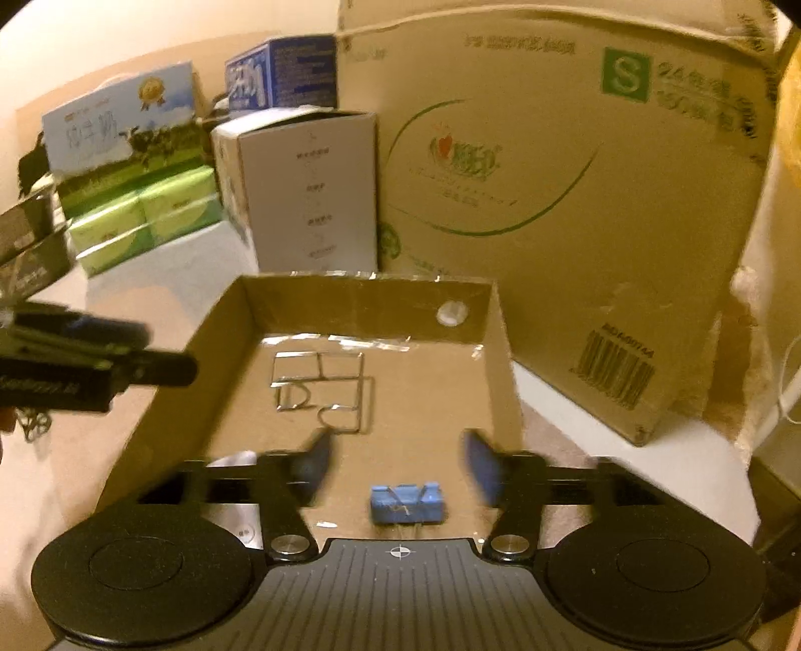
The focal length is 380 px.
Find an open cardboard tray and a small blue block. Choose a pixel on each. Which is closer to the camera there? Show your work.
Open cardboard tray: at (500, 345), depth ≈ 24.3 cm
Small blue block: at (406, 503), depth ≈ 19.5 cm
Depths: 19.5 < 24.3
Answer: small blue block
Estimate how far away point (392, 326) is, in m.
0.314
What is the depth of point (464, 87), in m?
0.218
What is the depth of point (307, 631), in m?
0.038
